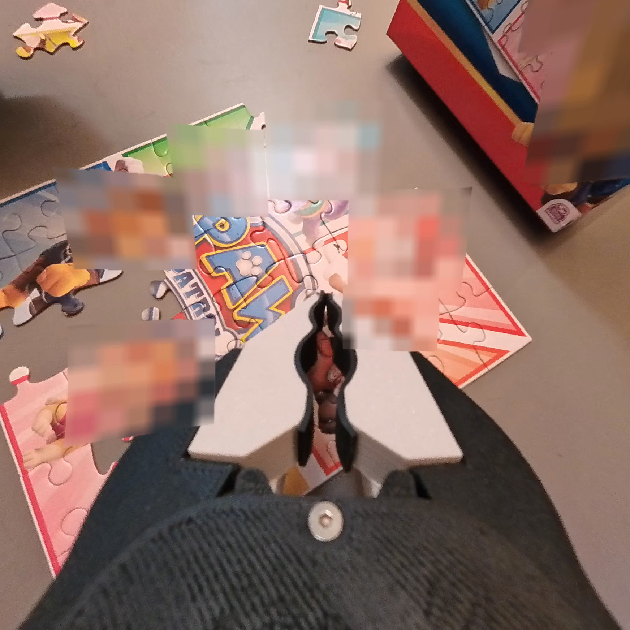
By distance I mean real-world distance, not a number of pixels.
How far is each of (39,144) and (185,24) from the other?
0.448 ft

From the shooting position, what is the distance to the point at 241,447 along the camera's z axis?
0.216ft

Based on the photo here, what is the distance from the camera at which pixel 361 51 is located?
0.22 metres

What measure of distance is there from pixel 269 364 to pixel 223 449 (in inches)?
1.14

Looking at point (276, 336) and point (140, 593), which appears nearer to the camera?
point (140, 593)

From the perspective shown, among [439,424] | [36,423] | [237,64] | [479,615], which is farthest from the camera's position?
[237,64]

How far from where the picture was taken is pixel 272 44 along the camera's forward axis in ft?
0.73

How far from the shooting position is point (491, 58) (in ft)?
0.53

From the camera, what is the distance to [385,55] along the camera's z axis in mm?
220

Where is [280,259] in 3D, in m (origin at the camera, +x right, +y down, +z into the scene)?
(-0.020, -0.032, 0.176)

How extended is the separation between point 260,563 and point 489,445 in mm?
53

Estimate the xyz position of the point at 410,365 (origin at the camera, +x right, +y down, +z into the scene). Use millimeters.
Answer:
(29, 16, 87)

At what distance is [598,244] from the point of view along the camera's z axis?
0.18 meters

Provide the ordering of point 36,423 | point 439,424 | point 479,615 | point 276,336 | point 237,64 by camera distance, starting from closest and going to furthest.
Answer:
point 479,615
point 439,424
point 276,336
point 36,423
point 237,64

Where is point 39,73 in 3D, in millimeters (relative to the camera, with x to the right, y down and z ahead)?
(-187, -164, 211)

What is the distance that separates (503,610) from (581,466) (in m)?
0.16

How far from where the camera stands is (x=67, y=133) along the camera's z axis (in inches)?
7.81

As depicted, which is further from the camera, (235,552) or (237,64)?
(237,64)

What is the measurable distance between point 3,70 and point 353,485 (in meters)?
0.35

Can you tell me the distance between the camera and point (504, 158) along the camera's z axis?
0.566 ft

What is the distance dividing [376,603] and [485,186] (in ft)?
0.73

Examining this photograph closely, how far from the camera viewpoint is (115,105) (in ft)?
0.67

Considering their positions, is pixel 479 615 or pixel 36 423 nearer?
pixel 479 615
